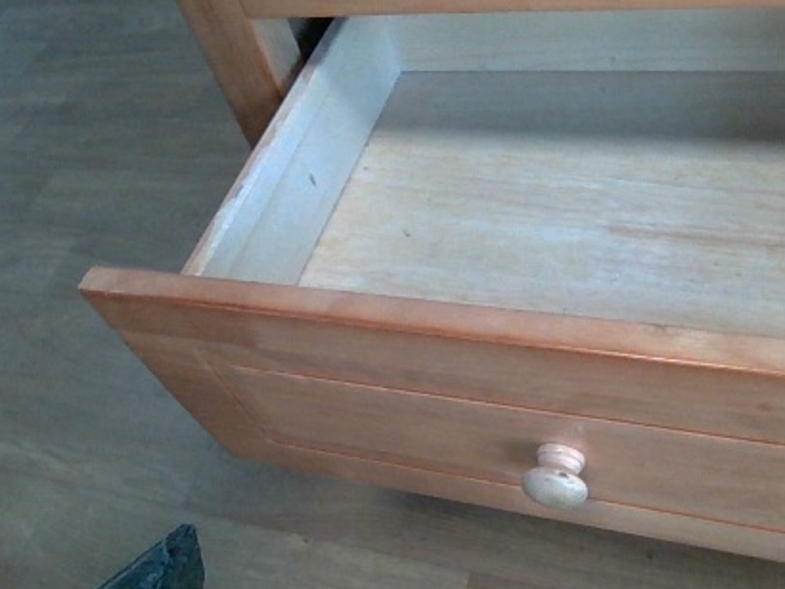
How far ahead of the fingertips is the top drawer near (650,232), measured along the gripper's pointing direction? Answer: 29.7 centimeters
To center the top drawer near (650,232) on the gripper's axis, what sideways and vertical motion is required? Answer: 9.9 centimeters to the right; 6.2 centimeters down
